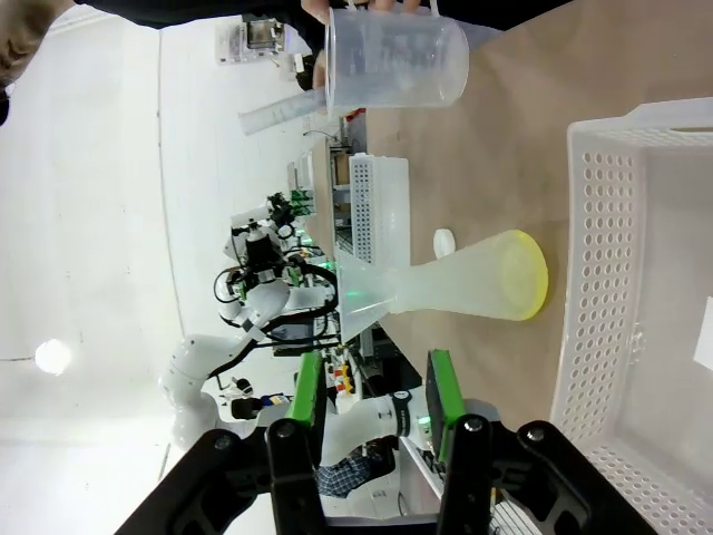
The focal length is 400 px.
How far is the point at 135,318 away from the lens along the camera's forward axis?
4251mm

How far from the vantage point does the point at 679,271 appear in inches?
9.24

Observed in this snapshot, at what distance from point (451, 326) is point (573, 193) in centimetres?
42.8

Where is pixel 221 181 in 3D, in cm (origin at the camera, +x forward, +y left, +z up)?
(436.9, 159.3, 108.7)

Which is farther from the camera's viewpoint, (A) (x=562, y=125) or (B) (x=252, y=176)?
(B) (x=252, y=176)

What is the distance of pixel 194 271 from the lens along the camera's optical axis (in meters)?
4.42

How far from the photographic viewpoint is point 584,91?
0.30m

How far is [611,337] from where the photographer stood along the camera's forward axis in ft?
0.93

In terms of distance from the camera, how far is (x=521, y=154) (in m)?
0.42

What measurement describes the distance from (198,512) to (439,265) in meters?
0.35

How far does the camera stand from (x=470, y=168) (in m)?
0.54

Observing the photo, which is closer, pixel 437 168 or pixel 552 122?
pixel 552 122

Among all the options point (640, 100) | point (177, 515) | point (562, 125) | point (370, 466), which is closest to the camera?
point (177, 515)

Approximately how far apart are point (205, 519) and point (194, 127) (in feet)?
15.80

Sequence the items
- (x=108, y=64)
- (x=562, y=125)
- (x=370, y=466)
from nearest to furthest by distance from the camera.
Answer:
(x=562, y=125)
(x=370, y=466)
(x=108, y=64)

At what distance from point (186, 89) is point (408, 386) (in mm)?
4007

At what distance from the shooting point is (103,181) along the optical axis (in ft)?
12.77

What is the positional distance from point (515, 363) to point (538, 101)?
1.030ft

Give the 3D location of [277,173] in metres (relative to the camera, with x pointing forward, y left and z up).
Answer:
(4.579, 0.958, 1.204)

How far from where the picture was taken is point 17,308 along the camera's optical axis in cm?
366.8

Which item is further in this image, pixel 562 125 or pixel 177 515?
pixel 562 125

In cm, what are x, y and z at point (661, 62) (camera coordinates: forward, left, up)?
(21.1, -23.0, 16.2)

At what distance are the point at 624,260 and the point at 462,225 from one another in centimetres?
32.4
